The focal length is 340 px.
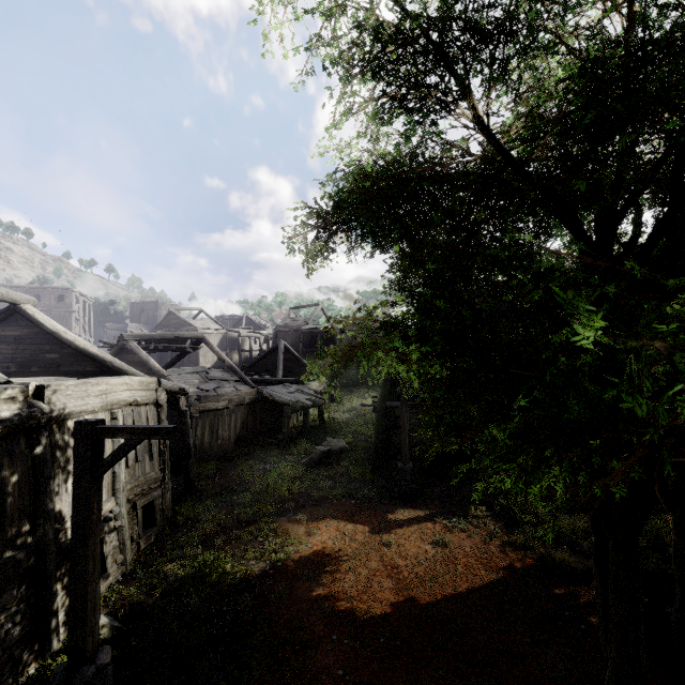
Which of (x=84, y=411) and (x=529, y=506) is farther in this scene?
(x=529, y=506)

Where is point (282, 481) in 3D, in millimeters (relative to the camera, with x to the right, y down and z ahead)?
(-2473, 5669, 14008)

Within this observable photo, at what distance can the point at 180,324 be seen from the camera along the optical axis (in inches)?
1780

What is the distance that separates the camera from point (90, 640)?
17.0ft

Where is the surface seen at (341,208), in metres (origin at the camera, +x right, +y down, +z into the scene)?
(-0.01, -2.42, 6.18)

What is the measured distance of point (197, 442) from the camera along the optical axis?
54.6 ft

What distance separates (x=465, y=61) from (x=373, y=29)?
103cm

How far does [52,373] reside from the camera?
1109 cm

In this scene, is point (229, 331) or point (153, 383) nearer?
point (153, 383)

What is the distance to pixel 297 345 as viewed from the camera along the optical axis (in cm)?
4431

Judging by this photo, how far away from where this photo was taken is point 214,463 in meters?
16.6

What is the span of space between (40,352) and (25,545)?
23.7 ft

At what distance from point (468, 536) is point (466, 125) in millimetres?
11009

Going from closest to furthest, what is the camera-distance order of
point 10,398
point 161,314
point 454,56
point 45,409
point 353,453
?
1. point 454,56
2. point 10,398
3. point 45,409
4. point 353,453
5. point 161,314

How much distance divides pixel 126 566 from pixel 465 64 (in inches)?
485

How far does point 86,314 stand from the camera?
46312 millimetres

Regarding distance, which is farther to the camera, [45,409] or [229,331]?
[229,331]

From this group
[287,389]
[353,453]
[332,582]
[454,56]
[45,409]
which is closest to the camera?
[454,56]

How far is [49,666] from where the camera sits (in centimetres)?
639

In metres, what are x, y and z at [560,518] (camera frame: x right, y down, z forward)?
(7.04, 5.69, 11.06)

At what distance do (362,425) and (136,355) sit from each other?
47.3 feet

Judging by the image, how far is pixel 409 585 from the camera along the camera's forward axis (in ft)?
27.8

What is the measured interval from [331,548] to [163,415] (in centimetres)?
680
